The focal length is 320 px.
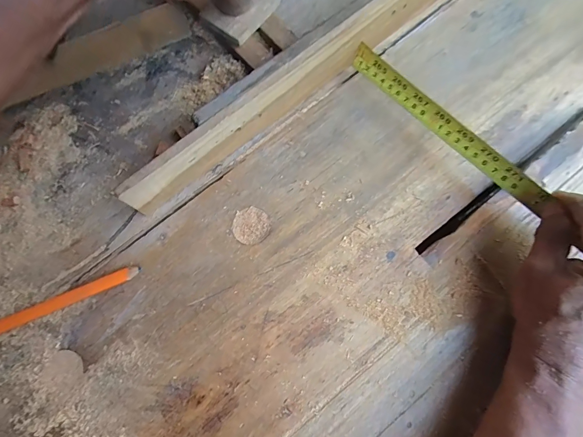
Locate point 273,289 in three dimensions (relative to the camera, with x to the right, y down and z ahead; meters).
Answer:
(-0.015, 0.061, 0.275)

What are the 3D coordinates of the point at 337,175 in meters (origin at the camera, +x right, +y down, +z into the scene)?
(0.043, -0.040, 0.295)

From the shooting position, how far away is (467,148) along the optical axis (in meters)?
0.279

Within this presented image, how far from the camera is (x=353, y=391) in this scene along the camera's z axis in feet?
0.833

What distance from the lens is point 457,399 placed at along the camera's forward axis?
0.248m

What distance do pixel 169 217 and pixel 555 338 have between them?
0.308 m

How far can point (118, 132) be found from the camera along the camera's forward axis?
1.031 feet

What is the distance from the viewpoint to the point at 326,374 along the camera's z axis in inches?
10.16

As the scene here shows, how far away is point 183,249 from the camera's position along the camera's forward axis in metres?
0.284

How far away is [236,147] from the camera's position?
0.984 feet

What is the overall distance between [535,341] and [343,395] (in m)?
0.142

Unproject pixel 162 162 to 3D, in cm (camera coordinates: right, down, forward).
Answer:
(-9.9, -4.4, 24.6)

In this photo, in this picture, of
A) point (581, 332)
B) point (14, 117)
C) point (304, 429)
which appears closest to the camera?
point (581, 332)

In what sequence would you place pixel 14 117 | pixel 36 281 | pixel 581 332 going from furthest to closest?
pixel 14 117, pixel 36 281, pixel 581 332

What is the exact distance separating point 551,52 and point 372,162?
221 millimetres

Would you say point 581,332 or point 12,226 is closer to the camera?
point 581,332

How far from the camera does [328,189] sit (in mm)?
293

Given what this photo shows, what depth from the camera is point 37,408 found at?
261mm

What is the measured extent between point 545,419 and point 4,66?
373 mm

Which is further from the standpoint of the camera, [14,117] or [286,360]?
[14,117]

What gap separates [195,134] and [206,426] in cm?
23.2

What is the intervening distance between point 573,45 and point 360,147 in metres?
0.247

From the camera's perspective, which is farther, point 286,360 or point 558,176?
point 558,176
